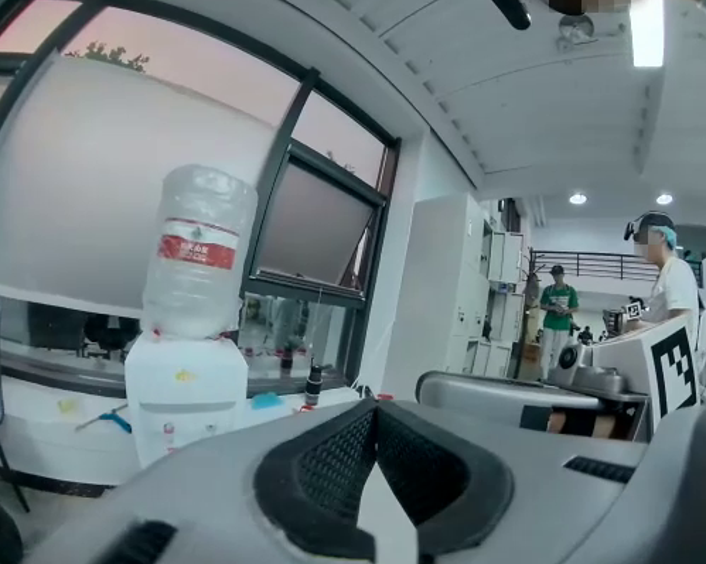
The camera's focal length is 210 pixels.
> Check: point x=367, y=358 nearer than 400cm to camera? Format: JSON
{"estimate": true}
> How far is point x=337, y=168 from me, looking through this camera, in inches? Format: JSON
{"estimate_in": 54.7}
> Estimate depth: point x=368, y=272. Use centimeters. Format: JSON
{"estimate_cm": 163.8}
